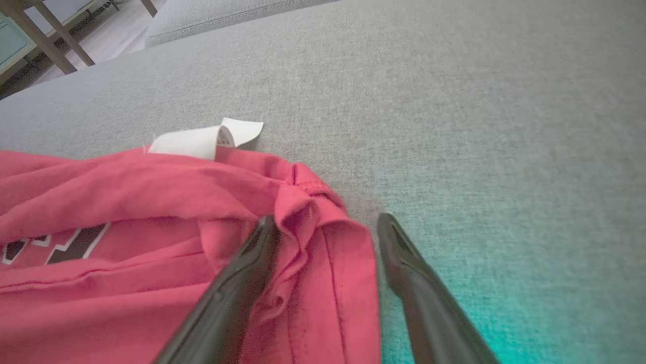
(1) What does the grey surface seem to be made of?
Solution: It seems to be made of woven fabric.
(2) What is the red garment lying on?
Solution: It is lying on a grey fabric surface that looks like a sofa.
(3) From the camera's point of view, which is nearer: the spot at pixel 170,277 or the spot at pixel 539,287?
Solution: The spot at pixel 539,287.
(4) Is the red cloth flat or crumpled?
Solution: Crumpled and bunched up
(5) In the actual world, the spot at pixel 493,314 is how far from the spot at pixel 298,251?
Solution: About 6.9 centimeters.
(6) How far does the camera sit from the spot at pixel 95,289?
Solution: About 10.2 centimeters.
